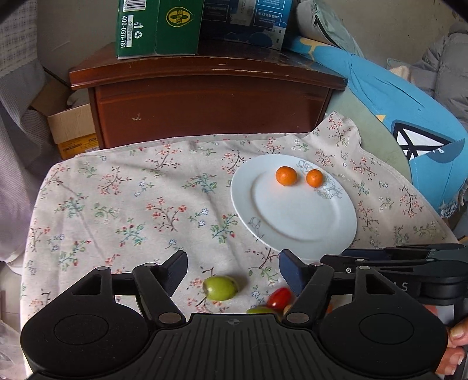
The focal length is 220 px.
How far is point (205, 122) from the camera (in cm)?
35.9
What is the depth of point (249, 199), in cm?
30.5
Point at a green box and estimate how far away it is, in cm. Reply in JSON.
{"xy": [150, 27], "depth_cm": 19.8}
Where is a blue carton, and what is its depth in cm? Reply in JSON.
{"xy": [259, 22], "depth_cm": 40.1}
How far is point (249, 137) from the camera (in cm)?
41.1
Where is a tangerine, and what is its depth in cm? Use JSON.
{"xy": [286, 176], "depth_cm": 32.5}
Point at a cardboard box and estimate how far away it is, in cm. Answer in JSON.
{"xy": [72, 127], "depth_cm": 35.6}
